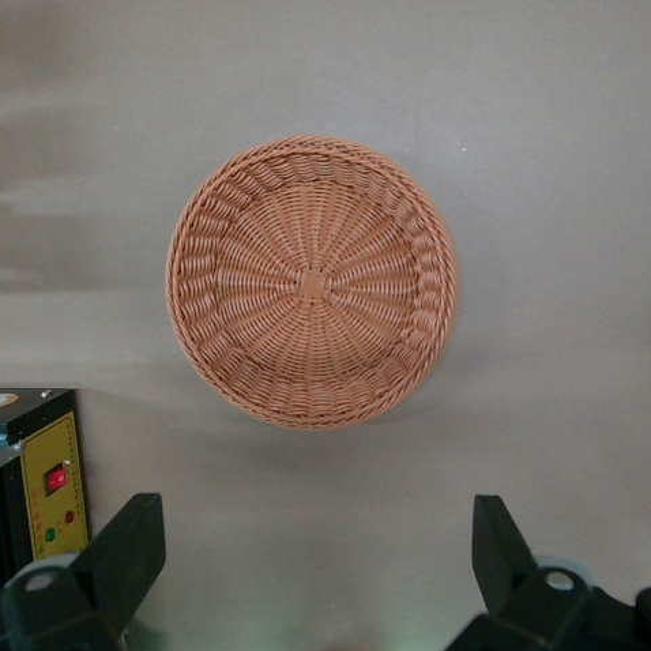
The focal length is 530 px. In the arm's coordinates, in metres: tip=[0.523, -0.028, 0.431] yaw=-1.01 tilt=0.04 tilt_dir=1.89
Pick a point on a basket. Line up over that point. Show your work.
Basket: at (311, 259)
Spot straight below the gripper: (364, 322)
Offset right in the picture ~ -0.056 m
Offset up in the picture ~ 0.068 m
Picture right, in the arm's axes = (cos(yaw), sin(yaw)) = (cos(-1.01), sin(-1.01)) = (0.532, -0.847)
Picture up, in the arm's axes = (-sin(yaw), cos(yaw)) = (0.847, 0.532)
Move = offset right * picture right + offset up * picture up = -0.056 * (0.532, -0.847) + 0.068 * (0.847, 0.532) = (0.028, 0.084) m
Target = tip + move = (0.523, -0.028) + (0.028, 0.084) = (0.551, 0.056) m
Distance to move = sqrt(0.028**2 + 0.084**2) = 0.089 m
Lined up before the move (within 0.02 m)? 0.089 >= 0.02, so no
